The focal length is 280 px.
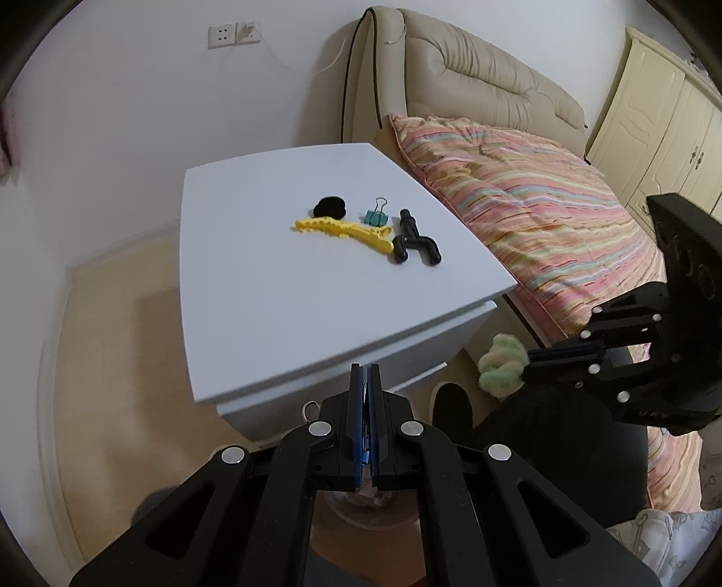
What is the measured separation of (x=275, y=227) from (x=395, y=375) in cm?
23.6

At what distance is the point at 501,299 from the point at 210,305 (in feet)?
1.709

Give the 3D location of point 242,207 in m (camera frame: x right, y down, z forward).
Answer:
(-0.149, -0.119, 0.301)

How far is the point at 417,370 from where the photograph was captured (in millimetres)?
395

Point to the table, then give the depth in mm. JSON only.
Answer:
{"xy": [280, 289], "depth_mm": 237}

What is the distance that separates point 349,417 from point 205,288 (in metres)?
0.203

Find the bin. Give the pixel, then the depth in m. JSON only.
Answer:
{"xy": [361, 513], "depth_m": 0.458}

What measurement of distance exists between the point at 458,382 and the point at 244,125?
1073 millimetres

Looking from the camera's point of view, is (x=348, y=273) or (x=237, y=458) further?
(x=348, y=273)

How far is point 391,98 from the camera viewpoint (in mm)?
656

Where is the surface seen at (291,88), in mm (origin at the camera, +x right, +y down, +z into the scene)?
(-251, -742, 710)

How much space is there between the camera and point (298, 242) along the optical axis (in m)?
0.276

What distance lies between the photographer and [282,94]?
2.348ft

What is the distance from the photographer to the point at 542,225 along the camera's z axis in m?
0.523

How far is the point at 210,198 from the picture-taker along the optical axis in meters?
0.306

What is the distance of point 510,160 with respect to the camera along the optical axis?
23.94 inches

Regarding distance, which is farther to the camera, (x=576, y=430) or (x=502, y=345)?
(x=576, y=430)

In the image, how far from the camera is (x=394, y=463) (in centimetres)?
6.9

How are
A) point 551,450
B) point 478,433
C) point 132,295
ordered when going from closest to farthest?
point 551,450
point 478,433
point 132,295
